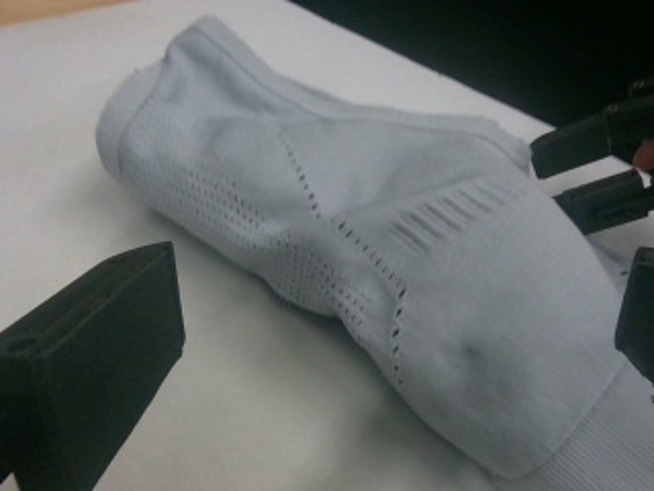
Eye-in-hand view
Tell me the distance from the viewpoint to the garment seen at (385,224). 17.1 cm.
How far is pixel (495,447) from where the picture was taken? 15.7 cm.
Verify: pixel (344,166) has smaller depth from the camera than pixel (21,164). Yes.
